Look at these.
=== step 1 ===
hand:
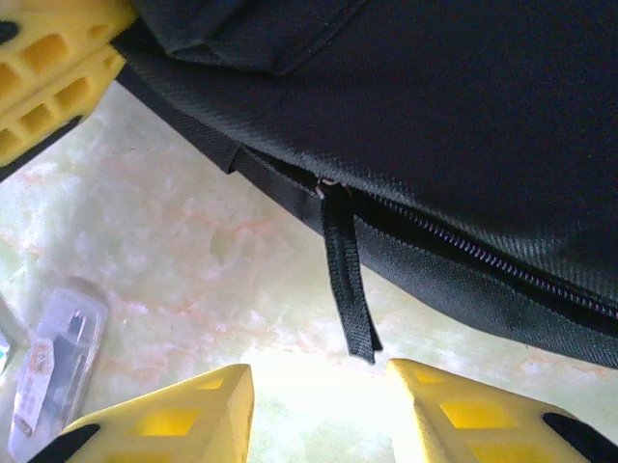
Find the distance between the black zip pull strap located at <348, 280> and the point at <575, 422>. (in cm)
5.9

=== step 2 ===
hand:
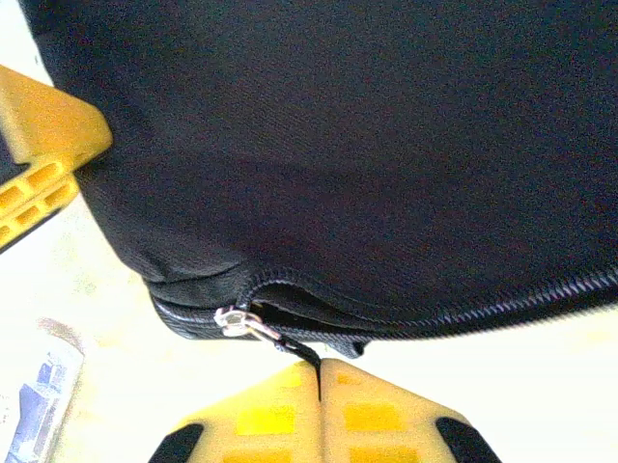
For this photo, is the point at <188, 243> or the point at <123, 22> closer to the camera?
point at <188, 243>

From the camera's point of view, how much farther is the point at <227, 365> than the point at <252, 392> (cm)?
12.2

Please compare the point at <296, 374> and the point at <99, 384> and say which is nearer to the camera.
point at <296, 374>

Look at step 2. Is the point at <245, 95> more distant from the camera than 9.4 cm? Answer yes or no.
Yes.

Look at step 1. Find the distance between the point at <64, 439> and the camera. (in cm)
6.0

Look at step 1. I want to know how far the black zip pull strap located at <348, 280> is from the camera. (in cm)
10.7

